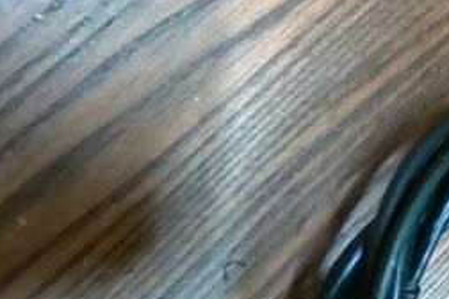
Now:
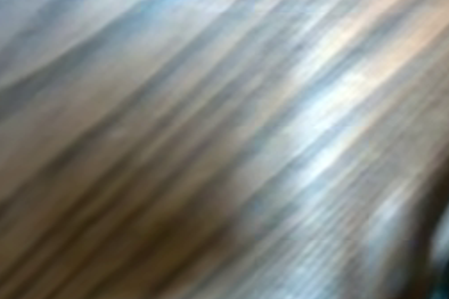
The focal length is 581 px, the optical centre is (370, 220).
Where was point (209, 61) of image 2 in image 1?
out of view
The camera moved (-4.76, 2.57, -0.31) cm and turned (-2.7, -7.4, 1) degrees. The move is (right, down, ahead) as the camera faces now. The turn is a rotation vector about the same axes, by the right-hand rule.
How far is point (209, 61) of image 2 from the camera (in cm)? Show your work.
Match in image 1: out of view, so can't triangulate
Depth: about 11.0 cm
